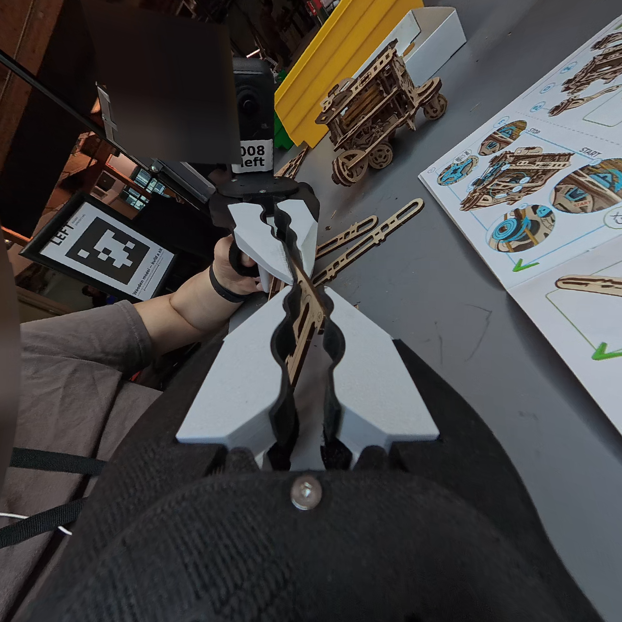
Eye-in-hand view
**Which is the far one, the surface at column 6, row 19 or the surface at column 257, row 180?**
surface at column 6, row 19

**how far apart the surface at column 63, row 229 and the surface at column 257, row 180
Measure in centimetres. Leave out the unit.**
75.7

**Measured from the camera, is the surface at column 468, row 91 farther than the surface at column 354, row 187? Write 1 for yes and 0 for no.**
0

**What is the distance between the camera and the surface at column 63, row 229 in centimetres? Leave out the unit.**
69.0

